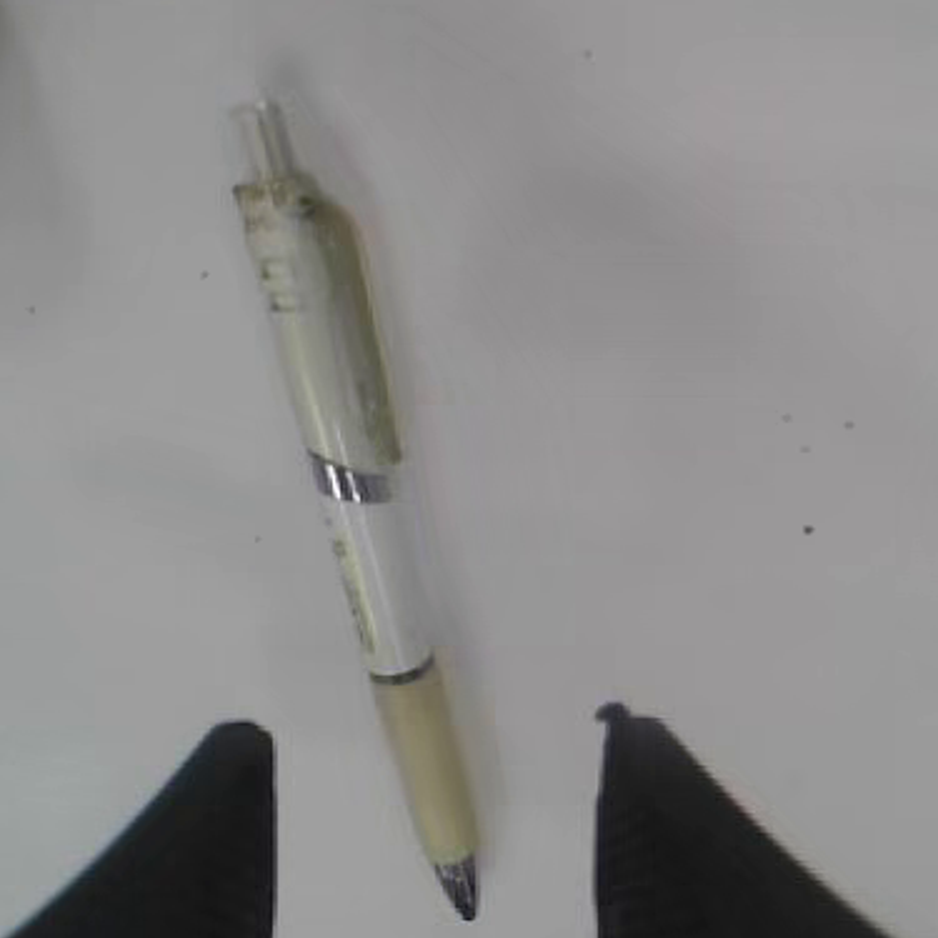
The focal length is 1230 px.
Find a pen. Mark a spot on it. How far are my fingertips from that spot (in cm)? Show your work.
Where the fingertips would meet: pixel (440, 808), depth ≈ 12.0 cm
Pen: pixel (301, 236), depth ≈ 18.7 cm
Ahead = object depth - fingertip depth = 18.7 - 12.0 = 6.7 cm
Right of the fingertips ≈ -2.0 cm
Down from the fingertips ≈ -6.9 cm
Straight-line distance = √(ahead² + right² + down²) = √(6.7² + (-2.0)² + (-6.9)²) = 9.8 cm
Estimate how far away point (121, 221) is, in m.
0.193
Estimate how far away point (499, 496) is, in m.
0.207
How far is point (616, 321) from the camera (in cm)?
19.6
